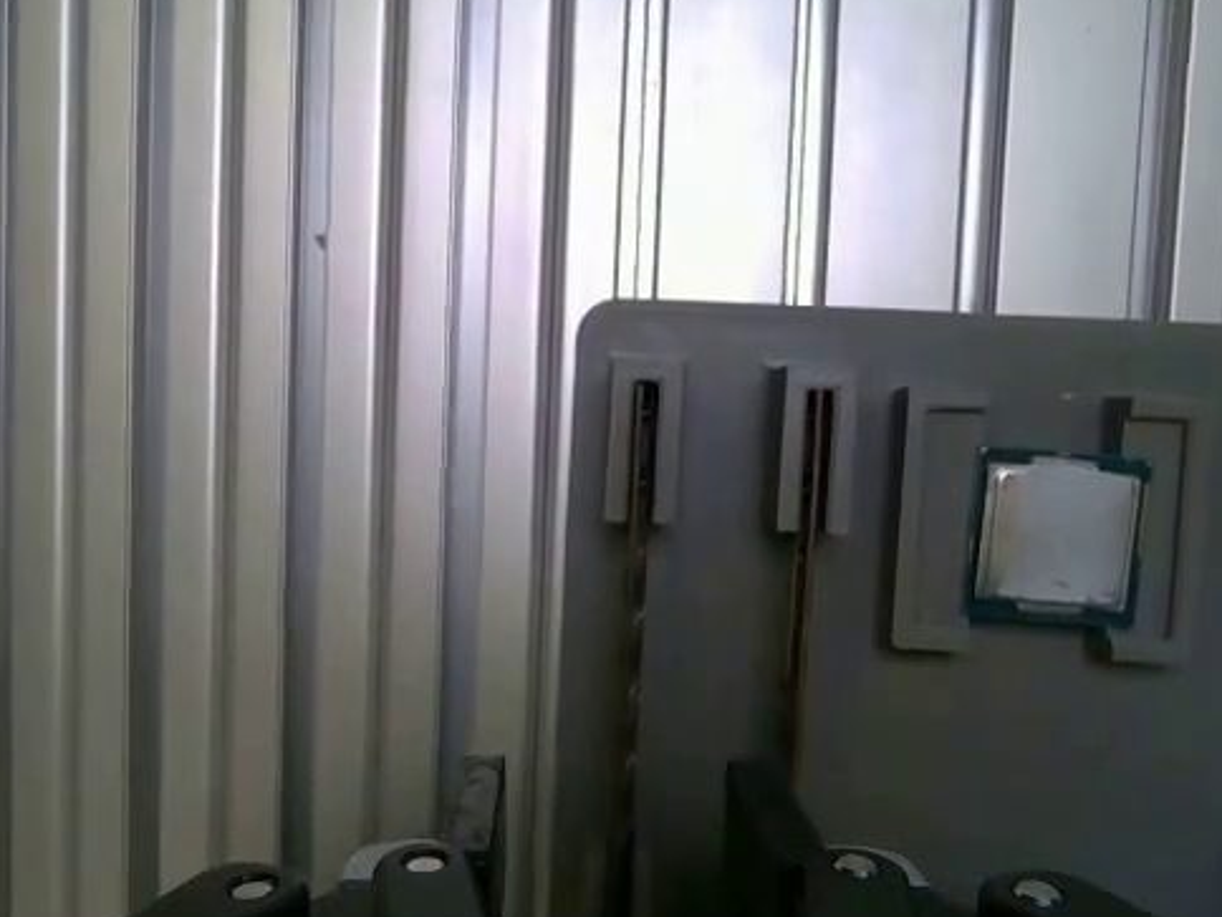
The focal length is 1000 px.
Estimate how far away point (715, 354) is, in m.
0.225
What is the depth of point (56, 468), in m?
0.248
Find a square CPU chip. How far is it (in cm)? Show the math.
Location: (1059, 516)
Endpoints: (1051, 621), (1062, 455)
Size in the image = sqrt((1062 - 1051)^2 + (621 - 455)^2) = 166 px
True size: about 3.6 cm
Depth = focal length * true size / size in the image = 1000 * 3.6 / 166 = 21.7 cm
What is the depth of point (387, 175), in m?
0.238
